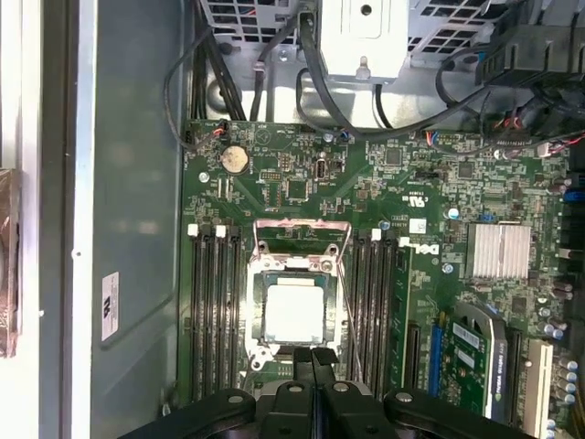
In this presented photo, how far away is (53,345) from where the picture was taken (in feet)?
0.44

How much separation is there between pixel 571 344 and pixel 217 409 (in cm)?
31.0

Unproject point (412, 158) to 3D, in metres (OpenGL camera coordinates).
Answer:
(0.097, 0.052, -0.287)

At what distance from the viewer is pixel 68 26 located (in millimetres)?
130

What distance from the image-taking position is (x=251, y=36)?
0.898ft

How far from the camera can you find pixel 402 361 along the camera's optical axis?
0.26m

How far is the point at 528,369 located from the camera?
29.4 cm

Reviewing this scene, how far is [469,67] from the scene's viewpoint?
0.980 feet

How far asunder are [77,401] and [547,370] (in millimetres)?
323

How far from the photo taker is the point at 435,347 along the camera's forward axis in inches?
11.29

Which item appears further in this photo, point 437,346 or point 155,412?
point 437,346

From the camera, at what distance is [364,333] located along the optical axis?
0.29m

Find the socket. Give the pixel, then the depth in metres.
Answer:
(256, 311), 0.286 metres

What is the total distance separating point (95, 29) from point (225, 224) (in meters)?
0.17

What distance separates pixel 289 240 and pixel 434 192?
0.401ft

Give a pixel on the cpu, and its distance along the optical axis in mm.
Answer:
(295, 311), 282 mm

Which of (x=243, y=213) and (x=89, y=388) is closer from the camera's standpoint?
(x=89, y=388)

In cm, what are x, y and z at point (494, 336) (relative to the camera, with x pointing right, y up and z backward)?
(12.7, -6.9, -22.3)

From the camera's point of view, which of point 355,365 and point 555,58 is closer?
point 555,58
